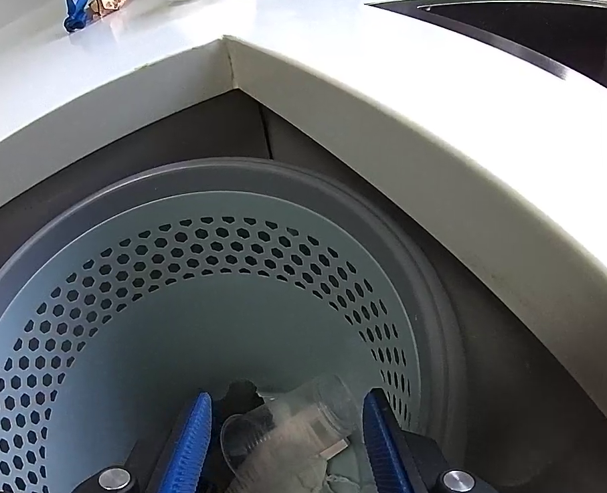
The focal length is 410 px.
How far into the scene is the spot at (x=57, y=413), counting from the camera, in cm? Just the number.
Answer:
24
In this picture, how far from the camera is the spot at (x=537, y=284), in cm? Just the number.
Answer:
10
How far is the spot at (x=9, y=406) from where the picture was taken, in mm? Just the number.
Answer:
196
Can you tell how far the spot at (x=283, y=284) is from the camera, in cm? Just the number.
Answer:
28
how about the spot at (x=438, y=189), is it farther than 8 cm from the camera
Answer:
yes
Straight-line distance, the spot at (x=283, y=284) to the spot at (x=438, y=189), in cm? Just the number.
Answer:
17
